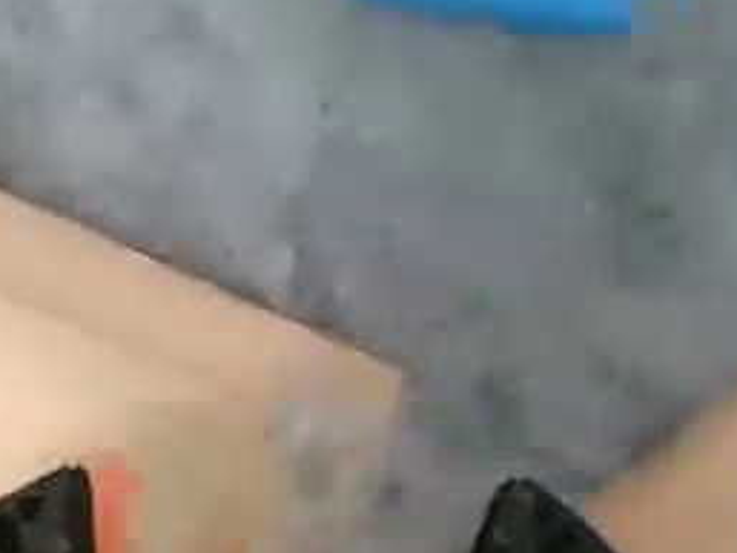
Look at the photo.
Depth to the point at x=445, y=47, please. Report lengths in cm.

17.0

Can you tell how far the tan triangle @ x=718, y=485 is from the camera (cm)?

17.8

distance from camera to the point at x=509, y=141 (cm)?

17.5

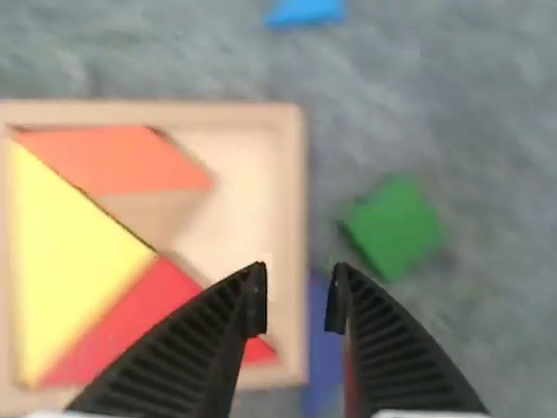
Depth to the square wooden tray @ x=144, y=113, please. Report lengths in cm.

19.5

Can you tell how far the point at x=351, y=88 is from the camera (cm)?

21.7

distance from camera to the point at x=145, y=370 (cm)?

9.0

